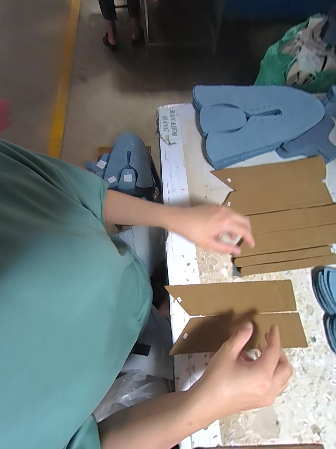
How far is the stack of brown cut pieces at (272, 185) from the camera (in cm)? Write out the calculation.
Edge pixels: (224, 202), (327, 188)
True span ~ 23.1 cm
Span in the image = sqrt((327 - 224)**2 + (202 - 188)**2) = 104 px
Focal length ~ 170 px
Distance = focal length * true span / span in the image = 170 * 23.1 / 104 = 37.8 cm
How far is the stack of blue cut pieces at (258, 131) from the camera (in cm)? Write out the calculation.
Edge pixels: (196, 113), (324, 113)
True span ~ 31.0 cm
Span in the image = 324 - 196 = 128 px
Distance = focal length * true span / span in the image = 170 * 31.0 / 128 = 41.2 cm
